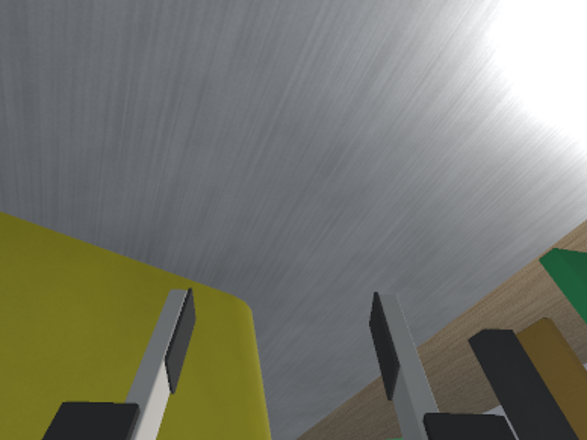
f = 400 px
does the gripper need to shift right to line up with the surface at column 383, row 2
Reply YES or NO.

YES

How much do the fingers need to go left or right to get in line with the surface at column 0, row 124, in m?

left 0.086m

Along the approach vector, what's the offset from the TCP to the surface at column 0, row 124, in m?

0.028m

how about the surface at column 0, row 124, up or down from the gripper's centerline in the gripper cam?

up

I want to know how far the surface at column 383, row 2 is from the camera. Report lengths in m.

0.114m

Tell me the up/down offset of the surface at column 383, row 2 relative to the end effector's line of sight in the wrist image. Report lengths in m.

up 0.077m

